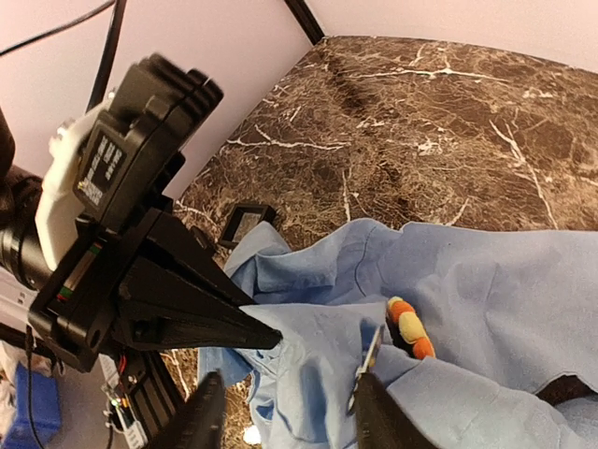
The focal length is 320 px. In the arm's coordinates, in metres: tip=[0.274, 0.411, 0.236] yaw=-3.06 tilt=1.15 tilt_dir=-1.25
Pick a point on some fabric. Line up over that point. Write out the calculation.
Fabric: pixel (505, 301)
Going straight down, the gripper lands at: (405, 407)
Offset right in the image ≈ 0.109 m
Offset up in the image ≈ 0.071 m
Image right, in the arm's axes = (cos(yaw), sin(yaw)) = (cos(-3.06), sin(-3.06)) = (-0.997, -0.082)
Image up, in the arm's axes = (-sin(yaw), cos(yaw)) = (0.082, -0.997)
Move = offset right × image right + offset up × image up = 0.109 × (-0.997, -0.082) + 0.071 × (0.082, -0.997) = (-0.103, -0.080) m
Target = tip + move = (0.274, 0.411) + (-0.103, -0.080) = (0.171, 0.331) m
Distance to move = √((-0.103)² + (-0.080)²) = 0.130 m
Lined up before the move (within 0.02 m)? 0.130 ≥ 0.02, so no
